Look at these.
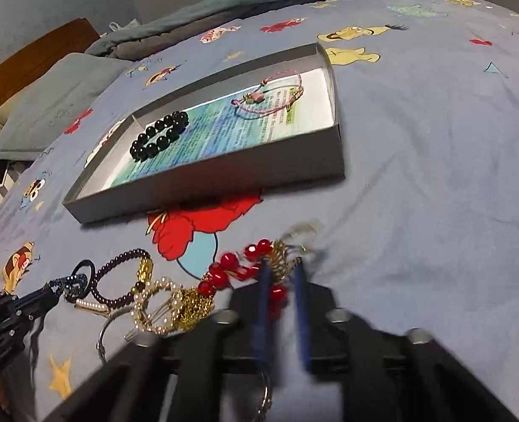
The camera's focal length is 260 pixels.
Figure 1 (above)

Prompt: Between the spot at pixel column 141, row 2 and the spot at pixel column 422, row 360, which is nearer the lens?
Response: I'd say the spot at pixel column 422, row 360.

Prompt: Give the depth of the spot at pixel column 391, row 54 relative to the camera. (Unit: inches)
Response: The depth is 9.9 inches.

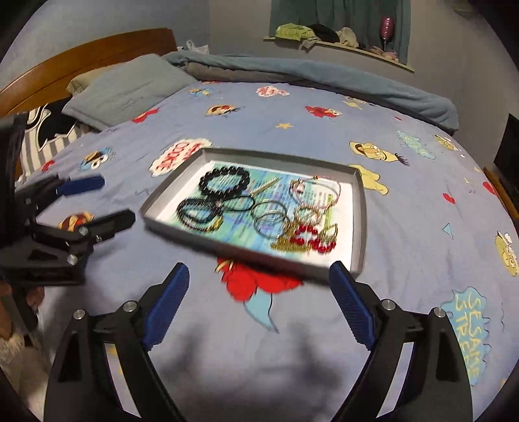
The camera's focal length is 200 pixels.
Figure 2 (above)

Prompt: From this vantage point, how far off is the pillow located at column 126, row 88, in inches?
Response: 25.5 inches or so.

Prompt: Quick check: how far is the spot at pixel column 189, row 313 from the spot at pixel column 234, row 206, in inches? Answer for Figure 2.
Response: My estimate is 6.5 inches.

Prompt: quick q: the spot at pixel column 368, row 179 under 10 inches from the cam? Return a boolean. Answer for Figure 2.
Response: False

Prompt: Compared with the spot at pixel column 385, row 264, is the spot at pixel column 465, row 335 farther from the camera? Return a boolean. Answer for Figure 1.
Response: False

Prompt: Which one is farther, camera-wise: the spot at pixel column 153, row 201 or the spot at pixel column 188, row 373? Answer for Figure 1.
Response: The spot at pixel column 153, row 201 is further away.

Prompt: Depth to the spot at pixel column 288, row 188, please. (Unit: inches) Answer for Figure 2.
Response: Around 12.5 inches.

